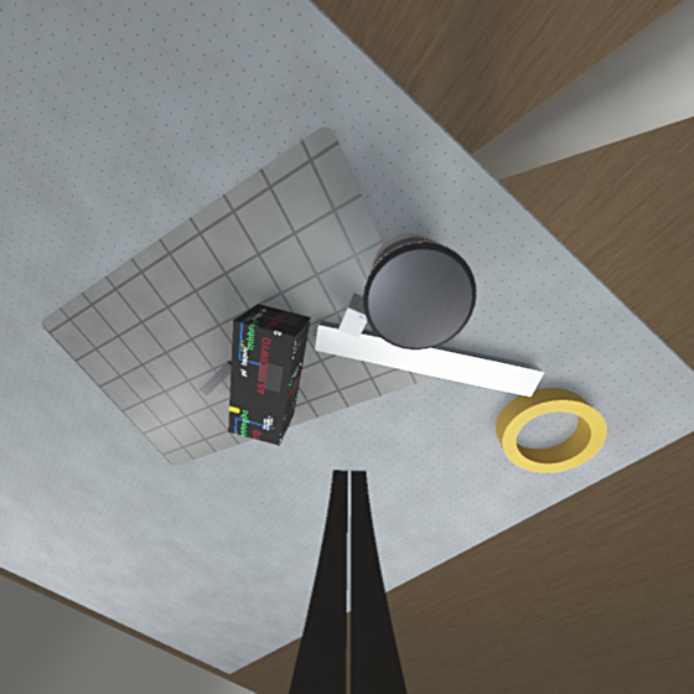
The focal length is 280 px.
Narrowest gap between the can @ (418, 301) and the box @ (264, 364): 77 millimeters
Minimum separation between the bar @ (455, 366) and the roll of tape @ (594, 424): 9 millimeters
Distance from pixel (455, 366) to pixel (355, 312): 130 millimeters
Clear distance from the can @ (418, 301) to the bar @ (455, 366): 32 millimeters
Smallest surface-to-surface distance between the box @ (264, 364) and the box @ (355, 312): 40 millimeters
